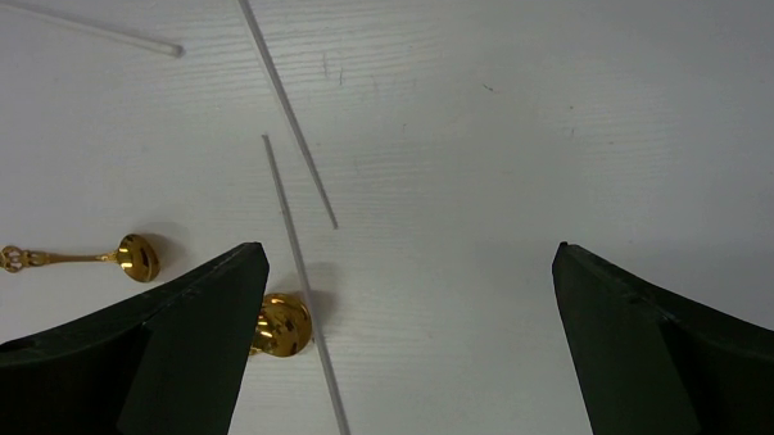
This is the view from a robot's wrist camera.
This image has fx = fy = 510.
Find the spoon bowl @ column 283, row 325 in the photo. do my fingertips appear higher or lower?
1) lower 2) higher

2) higher

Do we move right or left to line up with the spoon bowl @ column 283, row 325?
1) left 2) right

1) left

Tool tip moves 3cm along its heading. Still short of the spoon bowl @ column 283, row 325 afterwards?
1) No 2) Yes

2) Yes

